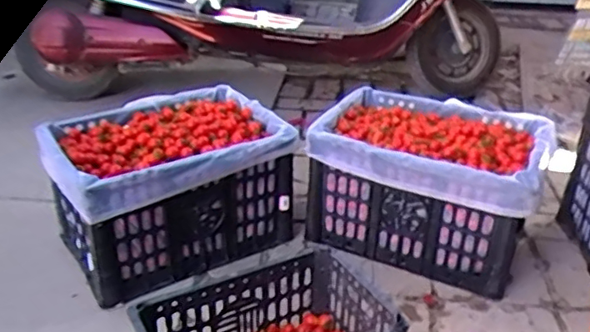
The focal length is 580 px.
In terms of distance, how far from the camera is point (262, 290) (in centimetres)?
99.8

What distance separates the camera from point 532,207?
1.137m

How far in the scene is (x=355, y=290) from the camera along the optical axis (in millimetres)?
981

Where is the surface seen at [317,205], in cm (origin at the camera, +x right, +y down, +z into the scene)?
(5.1, 9.2, 134.9)

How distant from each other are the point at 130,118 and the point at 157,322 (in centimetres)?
56.3

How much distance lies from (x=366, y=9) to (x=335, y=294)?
128.7cm

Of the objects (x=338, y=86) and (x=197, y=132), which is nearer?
(x=197, y=132)

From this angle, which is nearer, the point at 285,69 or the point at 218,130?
the point at 218,130

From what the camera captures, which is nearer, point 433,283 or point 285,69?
point 433,283

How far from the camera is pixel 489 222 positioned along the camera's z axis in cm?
118.0

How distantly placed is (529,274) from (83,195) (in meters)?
0.950

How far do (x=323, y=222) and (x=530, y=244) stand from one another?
508 mm

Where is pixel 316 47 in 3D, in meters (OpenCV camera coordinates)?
(0.069, -0.386, 1.894)

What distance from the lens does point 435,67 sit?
213.9 centimetres

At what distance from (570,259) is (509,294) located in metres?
0.195

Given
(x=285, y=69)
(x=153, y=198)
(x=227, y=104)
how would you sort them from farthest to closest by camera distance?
(x=285, y=69) > (x=227, y=104) > (x=153, y=198)

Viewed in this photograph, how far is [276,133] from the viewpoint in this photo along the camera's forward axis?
1.273 meters

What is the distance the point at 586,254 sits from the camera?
1334mm

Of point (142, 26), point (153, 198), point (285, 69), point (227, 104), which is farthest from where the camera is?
point (285, 69)

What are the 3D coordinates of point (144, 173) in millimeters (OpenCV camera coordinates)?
(-282, 15, 1091)

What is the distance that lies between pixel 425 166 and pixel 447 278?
0.854 ft

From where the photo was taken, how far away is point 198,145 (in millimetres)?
1216

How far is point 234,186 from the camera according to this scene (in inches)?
48.48
